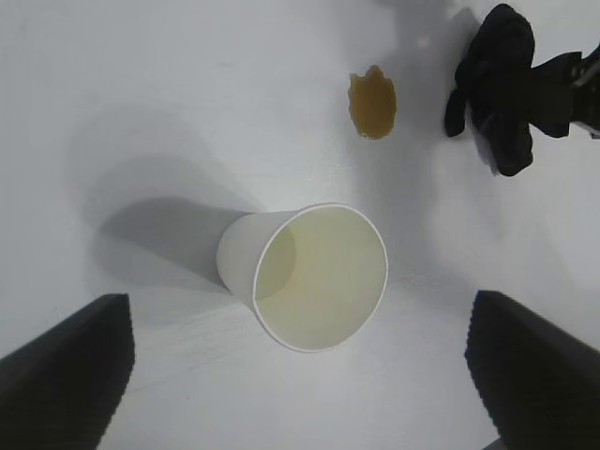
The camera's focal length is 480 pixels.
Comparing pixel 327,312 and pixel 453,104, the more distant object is pixel 453,104.
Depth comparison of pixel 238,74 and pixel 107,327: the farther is pixel 238,74.
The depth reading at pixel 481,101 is 34cm.
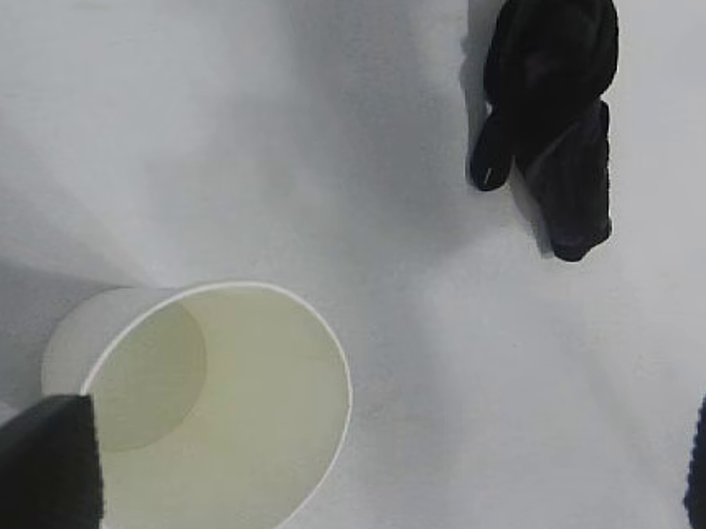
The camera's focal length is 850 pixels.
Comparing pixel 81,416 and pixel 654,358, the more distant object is pixel 654,358.
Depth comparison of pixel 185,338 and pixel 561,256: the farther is pixel 561,256.
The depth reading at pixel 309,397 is 24cm.
